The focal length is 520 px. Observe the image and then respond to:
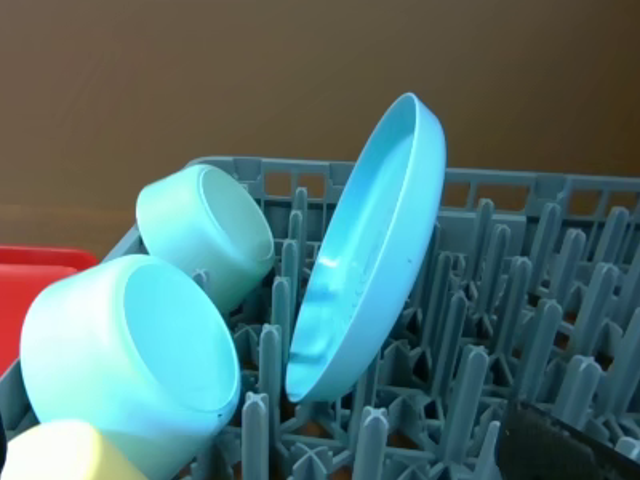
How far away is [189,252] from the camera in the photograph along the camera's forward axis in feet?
1.124

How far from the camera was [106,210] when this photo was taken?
0.626m

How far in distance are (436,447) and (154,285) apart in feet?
0.622

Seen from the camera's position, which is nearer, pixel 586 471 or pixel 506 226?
pixel 586 471

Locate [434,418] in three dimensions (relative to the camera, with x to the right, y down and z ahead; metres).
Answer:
(0.071, 0.114, 0.343)

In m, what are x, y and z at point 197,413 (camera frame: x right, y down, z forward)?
(-0.053, 0.075, 0.221)

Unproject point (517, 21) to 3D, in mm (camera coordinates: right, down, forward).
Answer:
(200, -225, 560)

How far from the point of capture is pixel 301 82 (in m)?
0.578

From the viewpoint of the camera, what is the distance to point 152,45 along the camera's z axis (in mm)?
555

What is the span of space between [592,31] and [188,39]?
0.422 m

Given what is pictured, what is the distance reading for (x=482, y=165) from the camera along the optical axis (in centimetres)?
62.4

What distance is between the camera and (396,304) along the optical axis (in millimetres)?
220

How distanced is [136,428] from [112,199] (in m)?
0.482

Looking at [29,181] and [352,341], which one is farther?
[29,181]

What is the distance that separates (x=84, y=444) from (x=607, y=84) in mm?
611

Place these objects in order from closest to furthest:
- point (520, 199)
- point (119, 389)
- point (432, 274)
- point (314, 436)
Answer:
point (119, 389) → point (314, 436) → point (432, 274) → point (520, 199)

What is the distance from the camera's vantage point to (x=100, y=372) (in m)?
0.202

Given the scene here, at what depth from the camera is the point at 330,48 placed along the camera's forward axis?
0.564m

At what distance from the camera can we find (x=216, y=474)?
291 millimetres

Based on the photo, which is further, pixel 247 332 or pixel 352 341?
pixel 247 332

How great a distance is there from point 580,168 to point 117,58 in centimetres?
53.8

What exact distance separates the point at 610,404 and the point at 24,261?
50.4cm

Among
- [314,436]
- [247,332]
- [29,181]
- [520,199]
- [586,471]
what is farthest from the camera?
[29,181]
